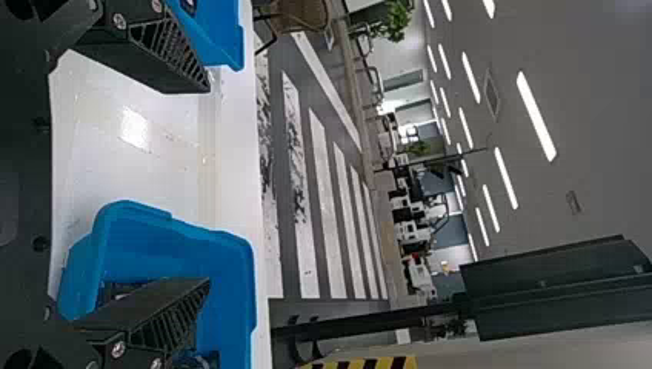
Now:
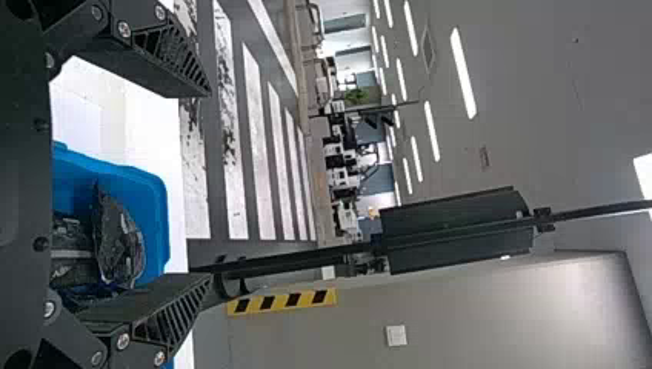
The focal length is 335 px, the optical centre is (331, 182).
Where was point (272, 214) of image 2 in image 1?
[342, 271]
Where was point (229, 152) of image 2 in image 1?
[300, 211]
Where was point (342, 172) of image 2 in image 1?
[410, 226]
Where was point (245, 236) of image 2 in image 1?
[316, 295]
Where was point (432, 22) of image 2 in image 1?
[494, 69]
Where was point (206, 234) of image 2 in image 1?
[280, 294]
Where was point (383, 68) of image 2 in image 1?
[445, 118]
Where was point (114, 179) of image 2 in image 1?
[209, 244]
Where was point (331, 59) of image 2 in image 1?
[391, 114]
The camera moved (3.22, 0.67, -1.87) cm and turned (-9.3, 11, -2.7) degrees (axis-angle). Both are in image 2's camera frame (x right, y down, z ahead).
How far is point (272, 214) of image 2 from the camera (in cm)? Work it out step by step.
Same point in image 1: (342, 271)
Lens distortion: small
With the camera's turn undone = (342, 271) rotated by (9.3, -11, 2.7) degrees = (275, 214)
Parallax in x = 275 - 272 = 3 px, too small to triangulate
Depth ~ 392.3 cm
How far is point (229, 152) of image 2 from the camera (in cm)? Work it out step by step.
Same point in image 1: (300, 211)
Lens distortion: small
With the camera's turn undone = (300, 211) rotated by (9.3, -11, 2.7) degrees = (233, 153)
Parallax in x = 233 - 229 = 4 px, too small to triangulate
Depth ~ 292.3 cm
